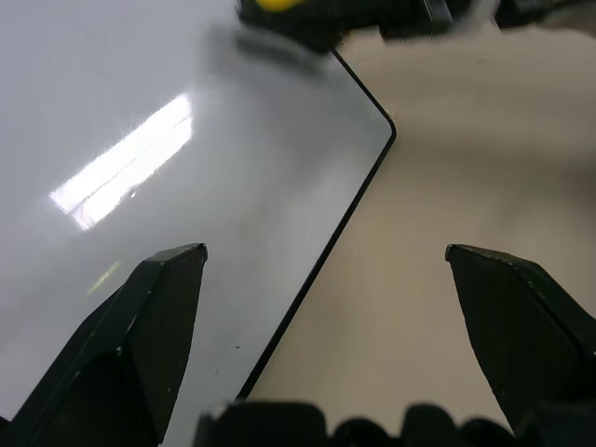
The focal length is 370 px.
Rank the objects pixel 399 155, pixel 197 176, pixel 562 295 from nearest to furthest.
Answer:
1. pixel 562 295
2. pixel 197 176
3. pixel 399 155

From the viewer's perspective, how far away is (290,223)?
0.21m

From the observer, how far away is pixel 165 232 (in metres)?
0.17

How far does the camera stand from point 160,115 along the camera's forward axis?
0.593 feet

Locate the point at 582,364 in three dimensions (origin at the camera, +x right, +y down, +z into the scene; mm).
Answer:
(46, 23, 59)

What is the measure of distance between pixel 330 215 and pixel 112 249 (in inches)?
4.93

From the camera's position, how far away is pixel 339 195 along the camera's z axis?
239mm

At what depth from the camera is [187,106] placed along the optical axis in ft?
0.63

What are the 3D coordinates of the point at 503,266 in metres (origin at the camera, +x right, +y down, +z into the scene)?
(0.044, 0.009, 0.078)

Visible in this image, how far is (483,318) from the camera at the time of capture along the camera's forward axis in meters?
0.09

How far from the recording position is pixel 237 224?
0.19 m

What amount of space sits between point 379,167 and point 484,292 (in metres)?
0.20

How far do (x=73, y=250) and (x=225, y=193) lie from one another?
74 mm

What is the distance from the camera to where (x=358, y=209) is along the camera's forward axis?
25.1 centimetres

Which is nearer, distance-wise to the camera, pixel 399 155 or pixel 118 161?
pixel 118 161

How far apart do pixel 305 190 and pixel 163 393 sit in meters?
0.16

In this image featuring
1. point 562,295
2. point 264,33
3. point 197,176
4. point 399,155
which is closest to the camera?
point 562,295

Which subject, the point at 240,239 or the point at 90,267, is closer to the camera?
the point at 90,267

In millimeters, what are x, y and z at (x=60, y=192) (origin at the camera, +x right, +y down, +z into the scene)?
(-97, -13, 147)

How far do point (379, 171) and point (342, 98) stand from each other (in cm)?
6.0

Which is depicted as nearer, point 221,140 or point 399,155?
point 221,140

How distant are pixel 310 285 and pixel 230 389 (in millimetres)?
70

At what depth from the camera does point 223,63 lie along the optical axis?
210mm
